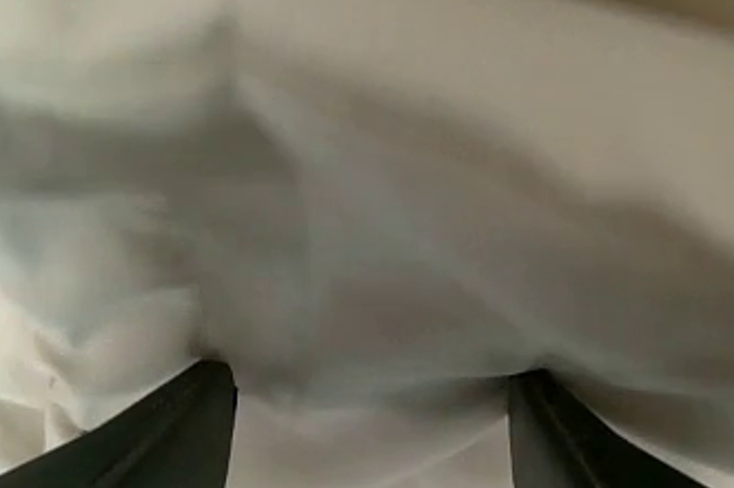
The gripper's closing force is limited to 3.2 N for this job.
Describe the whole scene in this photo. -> Pale, off-white fabric with soft folds and shadows fills almost the whole view, and the picture is somewhat blurry. Two dark gripper fingers reach in from the bottom edge and touch or press near the fabric. A strip of brownish surface shows in the top right corner.
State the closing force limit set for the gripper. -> 3.2 N
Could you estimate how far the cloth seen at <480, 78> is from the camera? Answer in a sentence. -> In this image, the depth of the cloth seen at <480, 78> is roughly 97mm.
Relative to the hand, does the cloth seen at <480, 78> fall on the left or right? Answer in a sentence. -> For alignment with the cloth seen at <480, 78>, the direction of travel is right.
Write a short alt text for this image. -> Gripper fingers against pale, folded fabric
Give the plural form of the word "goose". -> The plural of "goose" is "geese".
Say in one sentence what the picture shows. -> The picture shows a close-up of rumpled, whitish fabric with two dark gripper fingertips at the bottom.
